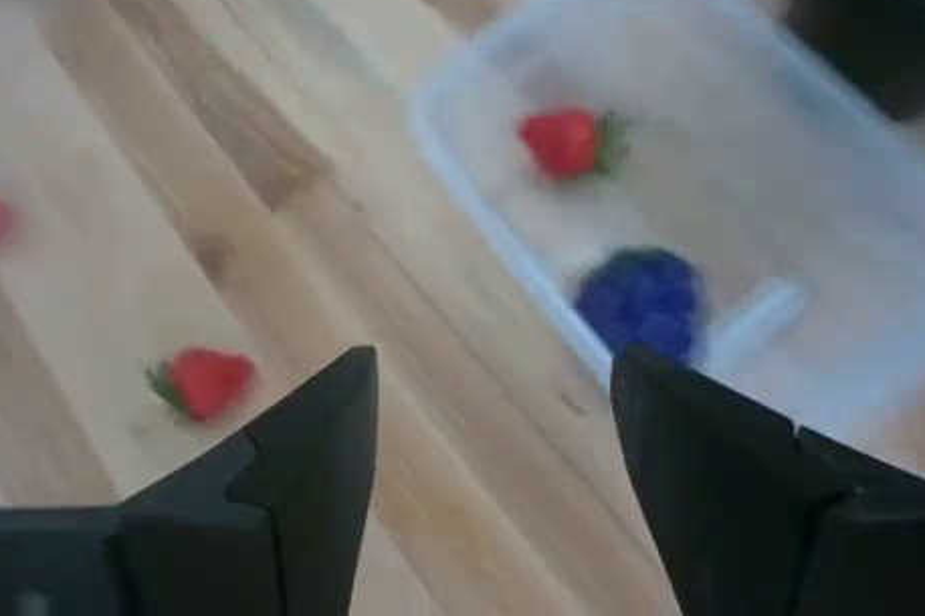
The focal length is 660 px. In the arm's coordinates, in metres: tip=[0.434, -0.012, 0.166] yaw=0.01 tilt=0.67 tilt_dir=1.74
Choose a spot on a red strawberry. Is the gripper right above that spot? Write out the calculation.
Red strawberry: pixel (564, 140)
Going straight down, the gripper lands at: (514, 425)
Offset right in the picture ≈ 0.026 m
Offset up in the picture ≈ 0.117 m
Picture right, in the arm's axes = (cos(yaw), sin(yaw)) = (cos(0.01), sin(0.01)) = (1.000, 0.010)
Picture up, in the arm's axes = (-sin(yaw), cos(yaw)) = (-0.010, 1.000)
Move = offset right × picture right + offset up × picture up = 0.026 × (1.000, 0.010) + 0.117 × (-0.010, 1.000) = (0.025, 0.117) m
Goal = tip + move = (0.434, -0.012) + (0.025, 0.117) = (0.459, 0.105) m
Distance to move = √(0.025² + 0.117²) = 0.120 m
Lined up (within 0.02 m)? 0.120 ≥ 0.02, so no
